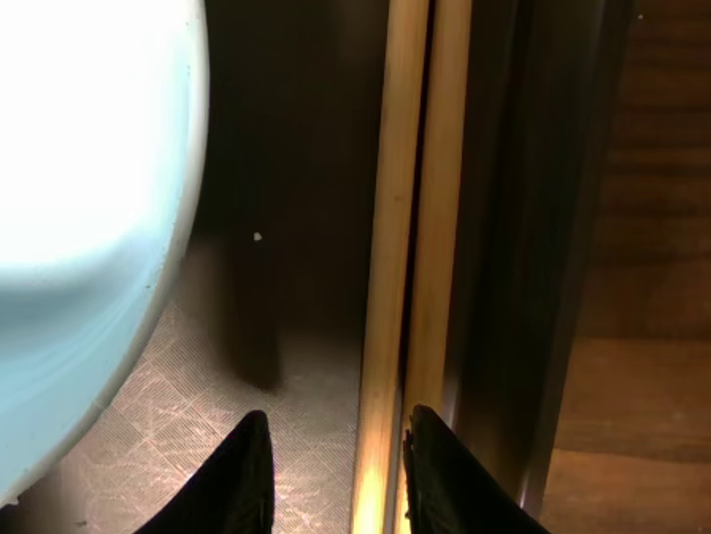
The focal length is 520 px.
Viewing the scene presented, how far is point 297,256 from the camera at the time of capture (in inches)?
4.14

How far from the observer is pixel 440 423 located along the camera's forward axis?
0.09 m

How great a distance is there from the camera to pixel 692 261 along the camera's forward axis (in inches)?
4.49

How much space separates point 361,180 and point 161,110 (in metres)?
0.04

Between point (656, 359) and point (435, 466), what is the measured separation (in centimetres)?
6.9

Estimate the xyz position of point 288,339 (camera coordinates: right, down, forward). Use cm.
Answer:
(-1.4, 1.5, 10.8)

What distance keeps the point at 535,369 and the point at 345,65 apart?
76mm

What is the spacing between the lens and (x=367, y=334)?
10.7 cm

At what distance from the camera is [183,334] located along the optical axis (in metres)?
0.11

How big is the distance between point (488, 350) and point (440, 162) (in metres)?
0.04

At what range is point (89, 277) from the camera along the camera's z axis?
0.320ft

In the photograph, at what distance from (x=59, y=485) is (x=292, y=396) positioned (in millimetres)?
55

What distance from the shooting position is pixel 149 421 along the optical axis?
0.11 metres

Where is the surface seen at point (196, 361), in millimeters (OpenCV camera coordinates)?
(-34, 20, 107)

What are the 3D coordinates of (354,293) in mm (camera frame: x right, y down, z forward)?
(0, 5, 108)

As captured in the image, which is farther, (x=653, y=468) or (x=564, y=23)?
(x=653, y=468)

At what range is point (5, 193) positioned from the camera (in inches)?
3.77

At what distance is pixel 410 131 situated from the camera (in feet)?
0.32

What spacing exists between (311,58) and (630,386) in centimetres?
9.9
